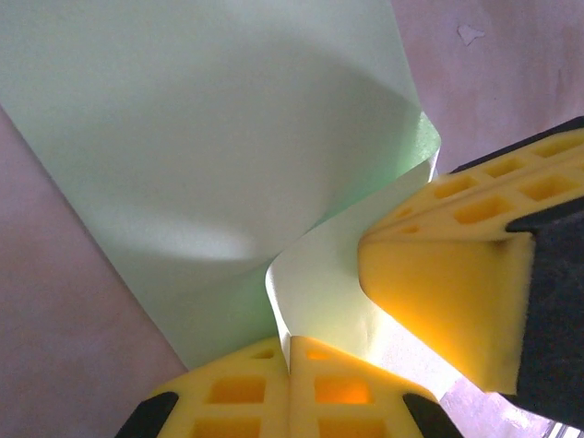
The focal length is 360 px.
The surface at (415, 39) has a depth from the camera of 11.1 centimeters.
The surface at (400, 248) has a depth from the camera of 7.8 centimeters.
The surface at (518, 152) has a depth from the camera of 9.2 centimeters.
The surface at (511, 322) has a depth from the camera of 6.3 centimeters.
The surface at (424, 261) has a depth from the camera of 7.4 centimeters.
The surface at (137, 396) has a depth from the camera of 7.5 centimeters.
